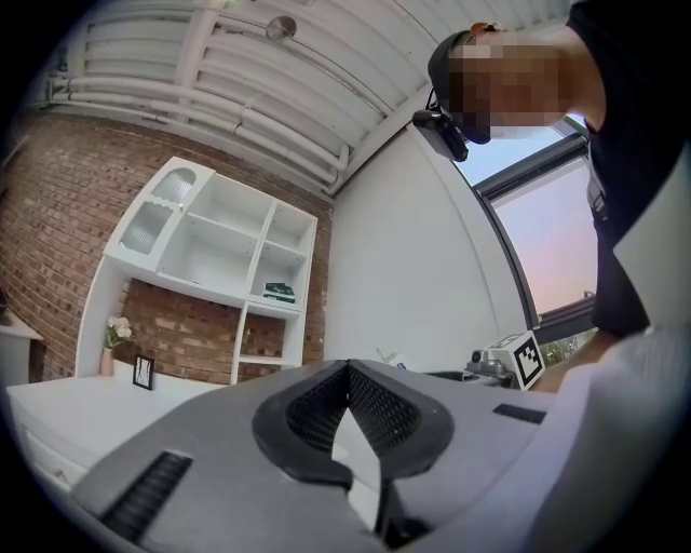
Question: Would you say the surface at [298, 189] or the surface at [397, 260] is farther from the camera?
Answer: surface at [298, 189]

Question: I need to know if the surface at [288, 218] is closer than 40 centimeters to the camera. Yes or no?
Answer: No

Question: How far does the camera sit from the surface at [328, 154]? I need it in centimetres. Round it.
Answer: 120

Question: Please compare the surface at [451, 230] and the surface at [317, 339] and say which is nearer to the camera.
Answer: surface at [451, 230]

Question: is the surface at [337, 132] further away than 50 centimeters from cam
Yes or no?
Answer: Yes

